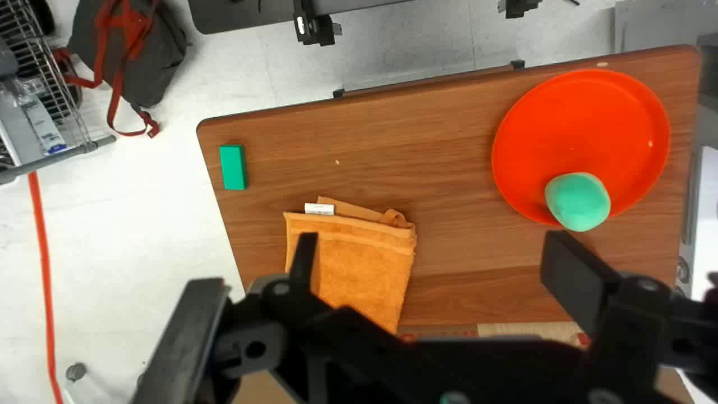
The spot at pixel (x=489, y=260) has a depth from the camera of 0.568 m.
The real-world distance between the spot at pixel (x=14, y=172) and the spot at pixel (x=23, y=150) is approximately 0.085 m.
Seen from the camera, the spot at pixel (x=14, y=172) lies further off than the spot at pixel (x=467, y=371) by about 1.180 m.
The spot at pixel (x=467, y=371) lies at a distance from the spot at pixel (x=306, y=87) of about 1.327 m.
